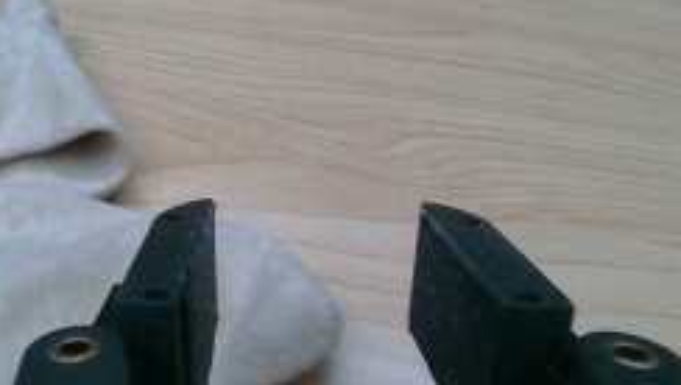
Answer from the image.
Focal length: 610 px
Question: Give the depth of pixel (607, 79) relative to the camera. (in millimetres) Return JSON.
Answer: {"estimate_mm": 245}

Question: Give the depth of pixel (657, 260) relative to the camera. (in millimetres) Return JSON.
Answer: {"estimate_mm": 184}

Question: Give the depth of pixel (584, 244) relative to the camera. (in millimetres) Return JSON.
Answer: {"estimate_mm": 186}

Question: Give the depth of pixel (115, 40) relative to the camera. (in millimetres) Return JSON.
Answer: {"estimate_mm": 238}

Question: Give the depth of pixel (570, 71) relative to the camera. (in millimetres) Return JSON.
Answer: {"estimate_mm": 247}

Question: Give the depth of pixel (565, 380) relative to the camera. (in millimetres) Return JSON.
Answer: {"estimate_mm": 75}

